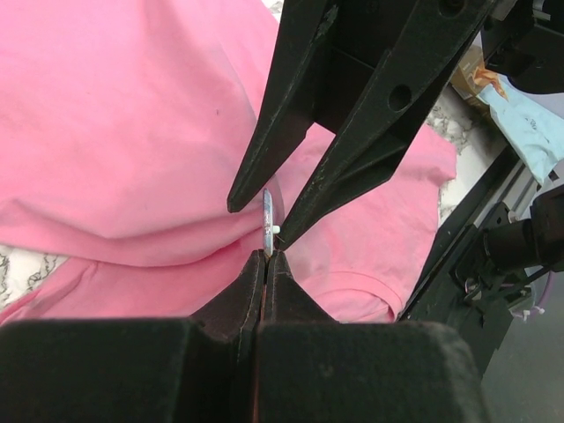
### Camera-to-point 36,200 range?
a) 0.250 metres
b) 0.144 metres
a

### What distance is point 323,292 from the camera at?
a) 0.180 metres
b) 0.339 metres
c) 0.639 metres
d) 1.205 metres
b

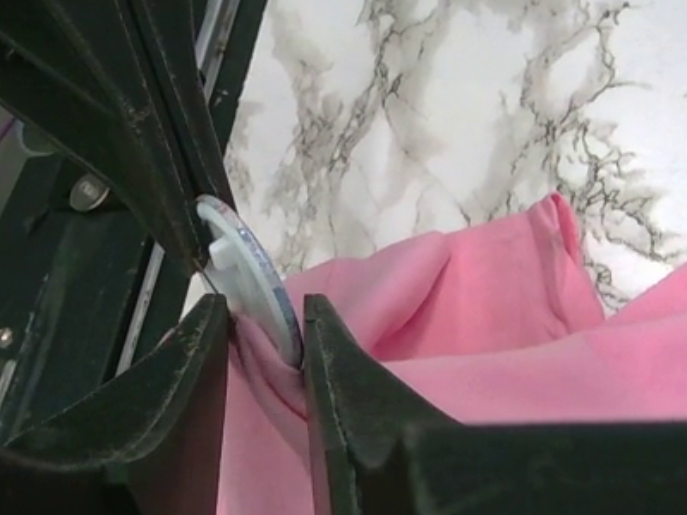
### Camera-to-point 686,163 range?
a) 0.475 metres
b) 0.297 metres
b

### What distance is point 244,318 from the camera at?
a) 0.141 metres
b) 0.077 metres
a

